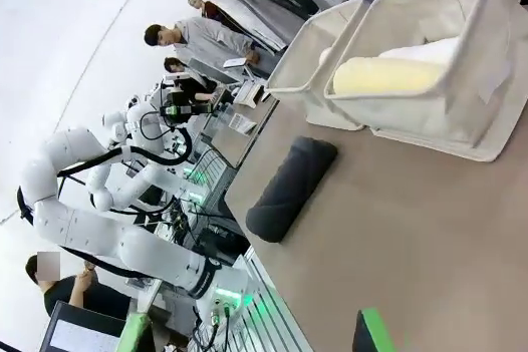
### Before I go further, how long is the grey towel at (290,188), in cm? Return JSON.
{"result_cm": 21.3}

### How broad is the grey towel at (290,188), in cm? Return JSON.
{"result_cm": 7.7}

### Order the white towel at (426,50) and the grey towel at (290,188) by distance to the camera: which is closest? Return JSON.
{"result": "white towel"}

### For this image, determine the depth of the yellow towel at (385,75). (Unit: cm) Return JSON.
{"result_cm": 40.2}

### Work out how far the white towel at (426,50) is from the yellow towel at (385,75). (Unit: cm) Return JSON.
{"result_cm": 9.2}

